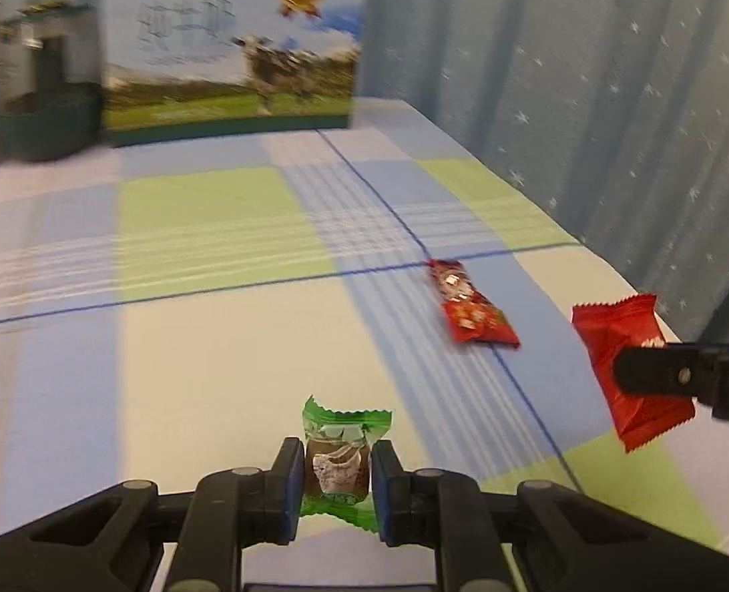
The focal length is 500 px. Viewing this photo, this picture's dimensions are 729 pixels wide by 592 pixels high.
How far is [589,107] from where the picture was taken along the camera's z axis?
74.1 cm

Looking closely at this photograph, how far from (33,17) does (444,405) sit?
19.82 inches

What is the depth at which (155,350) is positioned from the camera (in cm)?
26.5

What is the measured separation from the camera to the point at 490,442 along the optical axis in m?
0.25

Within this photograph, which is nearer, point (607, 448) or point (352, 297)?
point (607, 448)

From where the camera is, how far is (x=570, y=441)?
0.837ft

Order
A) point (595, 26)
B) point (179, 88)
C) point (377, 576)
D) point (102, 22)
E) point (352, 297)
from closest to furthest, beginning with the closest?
point (377, 576) < point (352, 297) < point (102, 22) < point (179, 88) < point (595, 26)

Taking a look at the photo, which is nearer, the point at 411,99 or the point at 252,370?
the point at 252,370

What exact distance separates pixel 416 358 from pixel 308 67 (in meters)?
0.37

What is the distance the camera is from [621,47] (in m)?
0.71

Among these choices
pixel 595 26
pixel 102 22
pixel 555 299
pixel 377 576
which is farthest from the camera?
pixel 595 26

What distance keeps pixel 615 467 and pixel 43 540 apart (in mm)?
271

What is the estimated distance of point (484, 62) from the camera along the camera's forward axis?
0.71m

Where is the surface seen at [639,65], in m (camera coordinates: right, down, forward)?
(0.505, -0.428, 0.741)

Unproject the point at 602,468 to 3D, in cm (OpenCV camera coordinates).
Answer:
(13.3, 9.3, 24.2)

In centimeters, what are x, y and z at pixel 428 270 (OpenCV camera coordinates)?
(4.6, -1.8, 35.7)

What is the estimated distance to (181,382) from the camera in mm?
250

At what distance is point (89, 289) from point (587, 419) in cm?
32.5

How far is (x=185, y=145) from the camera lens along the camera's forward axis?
18.99 inches

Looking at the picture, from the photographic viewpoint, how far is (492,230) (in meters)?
0.42

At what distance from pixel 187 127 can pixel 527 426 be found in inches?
17.32

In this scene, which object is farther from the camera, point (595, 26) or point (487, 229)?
point (595, 26)
